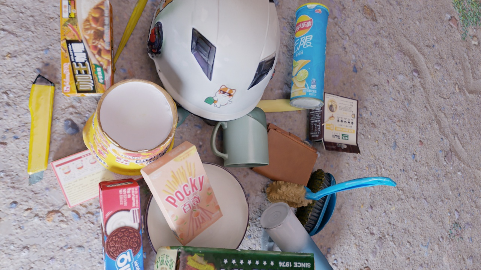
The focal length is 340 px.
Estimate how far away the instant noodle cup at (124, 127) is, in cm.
51.8
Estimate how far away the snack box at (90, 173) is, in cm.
56.2
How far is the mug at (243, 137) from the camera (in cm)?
63.5
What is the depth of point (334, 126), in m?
0.733
